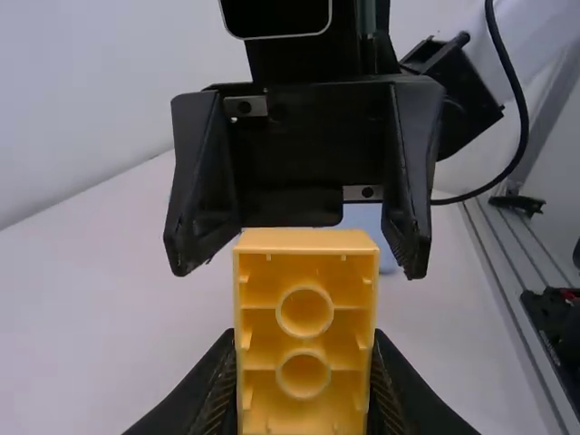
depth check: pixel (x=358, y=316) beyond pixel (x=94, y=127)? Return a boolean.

false

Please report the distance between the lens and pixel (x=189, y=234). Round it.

About 0.11 m.

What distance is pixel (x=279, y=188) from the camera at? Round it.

0.17 m.

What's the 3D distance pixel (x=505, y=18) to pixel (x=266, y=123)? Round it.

Around 0.17 m.

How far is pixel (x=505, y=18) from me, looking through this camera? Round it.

It's 0.21 m away.

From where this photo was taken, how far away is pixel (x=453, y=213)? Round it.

The camera is 0.81 m from pixel (x=453, y=213).

